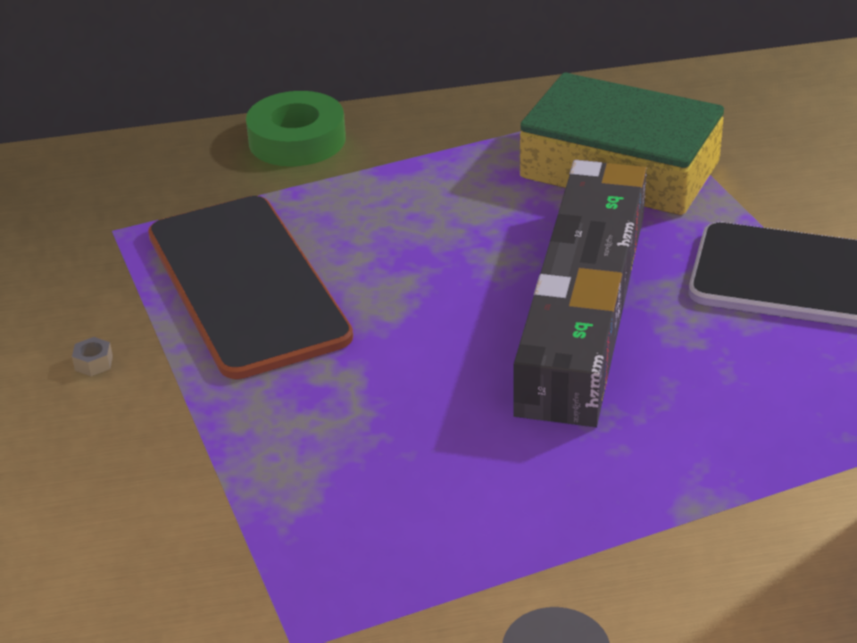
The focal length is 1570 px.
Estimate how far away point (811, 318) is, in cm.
87.0
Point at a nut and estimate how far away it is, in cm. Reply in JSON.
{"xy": [92, 356], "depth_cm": 85.3}
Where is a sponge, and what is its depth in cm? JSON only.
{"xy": [623, 137], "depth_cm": 95.5}
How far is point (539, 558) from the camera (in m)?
0.739
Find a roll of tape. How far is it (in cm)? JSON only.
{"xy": [308, 134], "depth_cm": 101.1}
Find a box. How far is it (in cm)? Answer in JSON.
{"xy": [580, 296], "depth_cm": 83.7}
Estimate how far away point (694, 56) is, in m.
1.346
